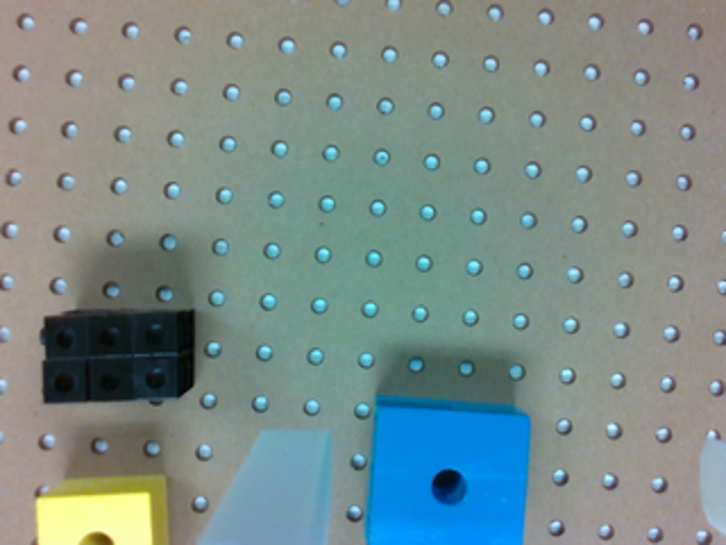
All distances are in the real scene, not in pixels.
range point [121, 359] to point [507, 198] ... 19.7 centimetres
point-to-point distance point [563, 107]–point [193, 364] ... 22.3 centimetres
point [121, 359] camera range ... 30.5 centimetres
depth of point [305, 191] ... 34.5 centimetres
